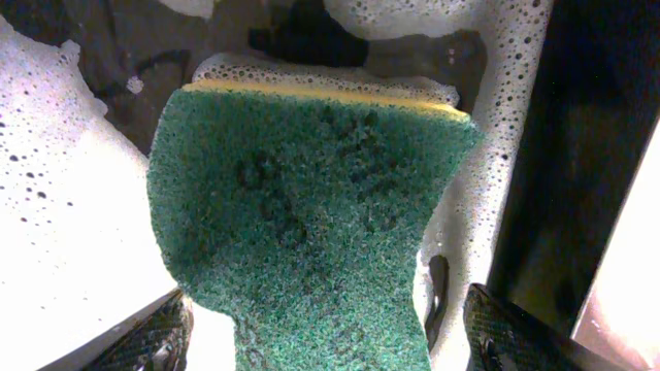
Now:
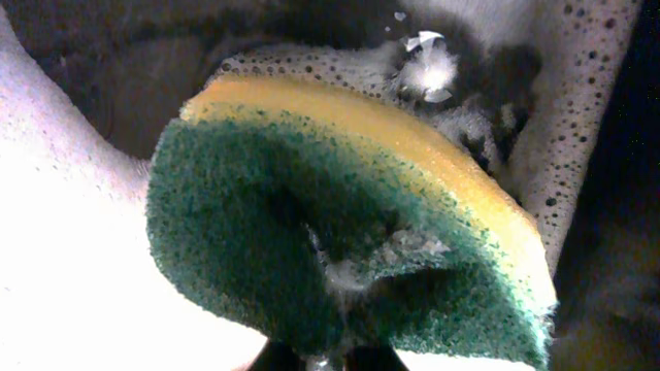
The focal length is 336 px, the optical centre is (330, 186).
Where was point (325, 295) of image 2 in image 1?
moved
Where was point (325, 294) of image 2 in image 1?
moved
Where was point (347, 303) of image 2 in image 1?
moved
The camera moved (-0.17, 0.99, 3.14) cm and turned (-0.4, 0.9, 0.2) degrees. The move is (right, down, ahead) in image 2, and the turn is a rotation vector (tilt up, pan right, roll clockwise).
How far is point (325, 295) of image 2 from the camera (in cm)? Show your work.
Match in image 1: it moved, so can't triangulate
Depth by eye: about 7.7 cm
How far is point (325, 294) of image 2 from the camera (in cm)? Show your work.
Match in image 1: it moved, so can't triangulate
Depth by eye: about 7.7 cm
